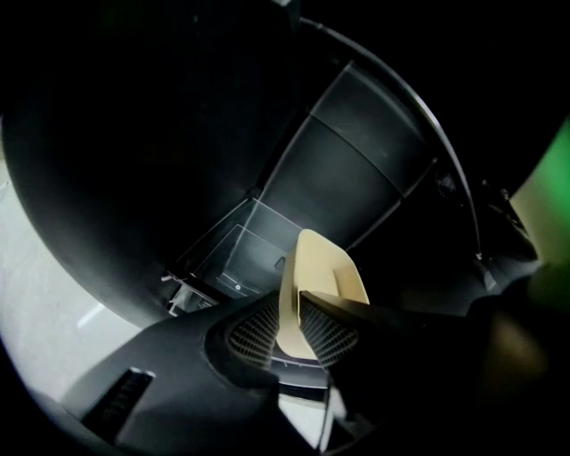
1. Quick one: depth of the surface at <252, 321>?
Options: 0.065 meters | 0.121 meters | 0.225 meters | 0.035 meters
0.065 meters
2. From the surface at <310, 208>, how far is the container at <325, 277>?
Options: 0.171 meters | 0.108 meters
0.171 meters
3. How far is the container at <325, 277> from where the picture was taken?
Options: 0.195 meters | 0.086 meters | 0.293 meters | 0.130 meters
0.195 meters
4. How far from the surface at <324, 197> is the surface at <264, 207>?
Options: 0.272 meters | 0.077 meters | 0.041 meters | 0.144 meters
0.144 meters
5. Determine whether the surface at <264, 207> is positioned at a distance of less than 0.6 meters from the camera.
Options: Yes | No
Yes
